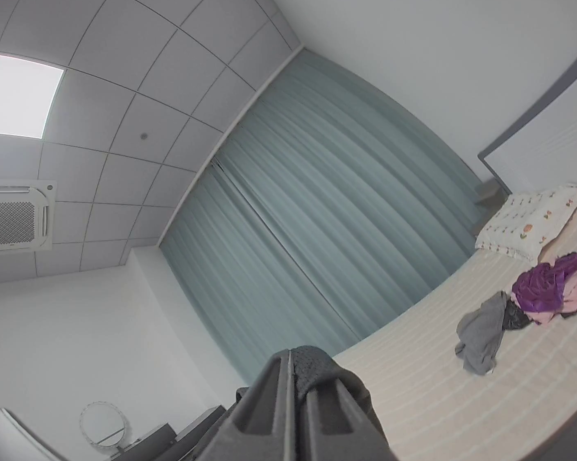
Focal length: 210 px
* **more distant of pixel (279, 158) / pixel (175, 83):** pixel (279, 158)
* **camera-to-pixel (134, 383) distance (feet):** 5.6
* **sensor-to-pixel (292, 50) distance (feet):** 6.4
